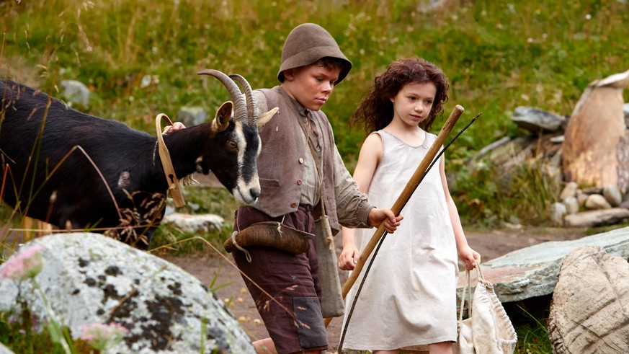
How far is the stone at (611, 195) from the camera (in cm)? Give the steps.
Edge pixels: (604, 186), (620, 204)
Actual span ≈ 25.6 cm
Span in pixels = sqrt((620 - 604)^2 + (204 - 186)^2) = 24 px
Focal length ≈ 1670 px
Distance = focal length * actual span / span in pixels = 1670 * 25.6 / 24 = 1781.3 cm
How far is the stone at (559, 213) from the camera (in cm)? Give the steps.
Edge pixels: (558, 202), (558, 225)
Actual span ≈ 24.9 cm
Span in pixels = 225 - 202 = 23 px
Distance = focal length * actual span / span in pixels = 1670 * 24.9 / 23 = 1808.0 cm
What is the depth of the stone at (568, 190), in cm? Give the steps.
Edge pixels: (559, 198), (578, 184)
Actual span ≈ 25.2 cm
Span in pixels = sqrt((578 - 559)^2 + (198 - 184)^2) = 24 px
Distance = focal length * actual span / span in pixels = 1670 * 25.2 / 24 = 1753.5 cm
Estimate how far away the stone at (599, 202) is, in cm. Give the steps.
Edge pixels: (584, 205), (611, 205)
Actual span ≈ 28.6 cm
Span in pixels = 611 - 584 = 27 px
Distance = focal length * actual span / span in pixels = 1670 * 28.6 / 27 = 1769.0 cm
